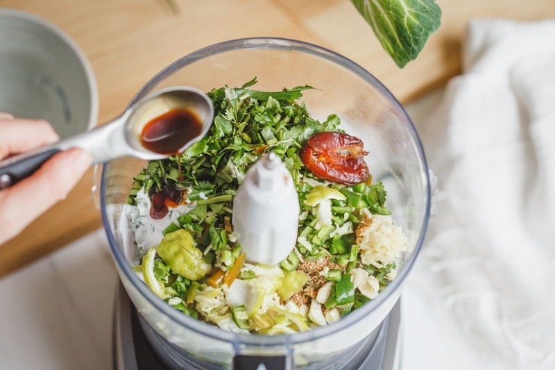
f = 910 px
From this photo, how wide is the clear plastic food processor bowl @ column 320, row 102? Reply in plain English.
My estimate is 19 centimetres.
